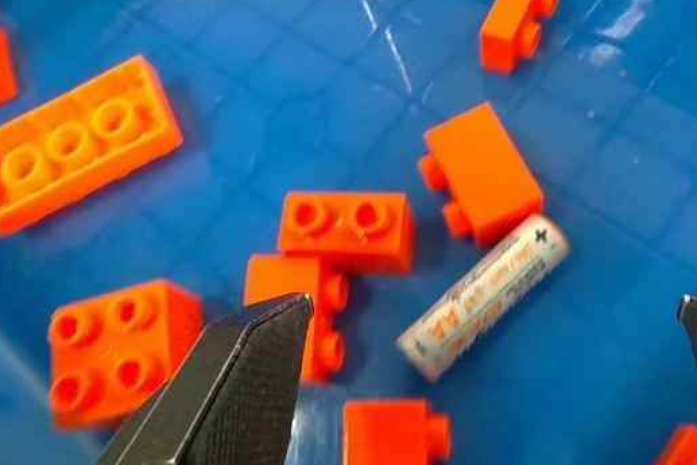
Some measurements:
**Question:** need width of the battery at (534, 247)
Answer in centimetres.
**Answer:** About 1.3 centimetres, judging by the image.

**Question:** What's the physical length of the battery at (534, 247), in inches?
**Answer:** It comes to about 1.9 inches.

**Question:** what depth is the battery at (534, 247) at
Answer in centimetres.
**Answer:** Roughly 13.2 centimetres from the viewpoint.

